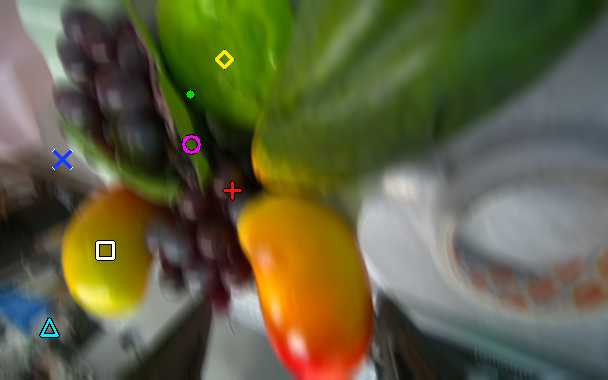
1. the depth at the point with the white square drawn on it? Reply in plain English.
I'd estimate 104 millimetres.
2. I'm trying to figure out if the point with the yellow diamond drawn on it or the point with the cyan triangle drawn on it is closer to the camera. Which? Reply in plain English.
Should be the point with the yellow diamond drawn on it.
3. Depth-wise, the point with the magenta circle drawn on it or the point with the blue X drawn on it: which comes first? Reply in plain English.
the point with the magenta circle drawn on it
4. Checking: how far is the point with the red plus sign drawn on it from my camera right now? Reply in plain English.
Roughly 108 millimetres.
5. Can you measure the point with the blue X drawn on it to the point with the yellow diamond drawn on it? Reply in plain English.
About 413 millimetres.
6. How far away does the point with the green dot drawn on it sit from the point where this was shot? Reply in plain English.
Somewhere near 108 millimetres.
